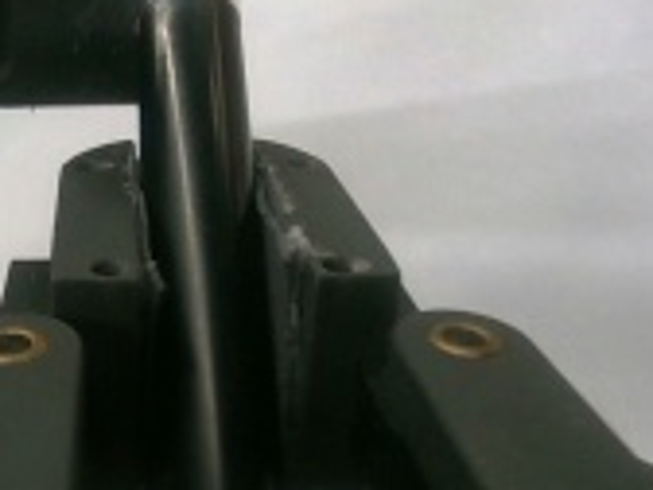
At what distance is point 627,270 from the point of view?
0.566 feet

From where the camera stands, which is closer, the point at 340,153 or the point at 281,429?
the point at 281,429

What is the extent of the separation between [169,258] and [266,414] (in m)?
0.017

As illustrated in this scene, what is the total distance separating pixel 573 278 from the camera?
0.585ft

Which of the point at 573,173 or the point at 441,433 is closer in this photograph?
the point at 441,433

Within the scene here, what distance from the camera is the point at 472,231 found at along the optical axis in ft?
0.661

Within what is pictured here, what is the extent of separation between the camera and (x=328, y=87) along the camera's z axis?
275 millimetres

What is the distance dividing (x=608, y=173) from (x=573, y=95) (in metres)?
0.029

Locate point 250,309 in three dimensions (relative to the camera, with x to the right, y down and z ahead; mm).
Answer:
(-7, 6, 79)

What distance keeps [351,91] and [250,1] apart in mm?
115

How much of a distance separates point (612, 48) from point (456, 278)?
67mm

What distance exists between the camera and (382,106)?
0.252 m

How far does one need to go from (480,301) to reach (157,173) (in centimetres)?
11.8

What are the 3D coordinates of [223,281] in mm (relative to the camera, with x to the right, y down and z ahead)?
(-10, 3, 78)

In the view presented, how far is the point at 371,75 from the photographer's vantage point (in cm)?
26.6

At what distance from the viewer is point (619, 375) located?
160 mm

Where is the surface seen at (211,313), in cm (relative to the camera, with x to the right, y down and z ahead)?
(-1.0, 0.6, 7.7)

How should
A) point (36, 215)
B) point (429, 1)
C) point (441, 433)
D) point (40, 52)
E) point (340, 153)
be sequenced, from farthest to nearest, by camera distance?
point (36, 215)
point (429, 1)
point (340, 153)
point (40, 52)
point (441, 433)

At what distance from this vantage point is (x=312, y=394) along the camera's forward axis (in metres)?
0.072

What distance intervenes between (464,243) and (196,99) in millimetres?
126

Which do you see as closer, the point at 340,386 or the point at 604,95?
the point at 340,386

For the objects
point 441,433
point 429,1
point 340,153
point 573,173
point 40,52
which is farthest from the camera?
point 429,1

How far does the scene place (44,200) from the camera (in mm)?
349
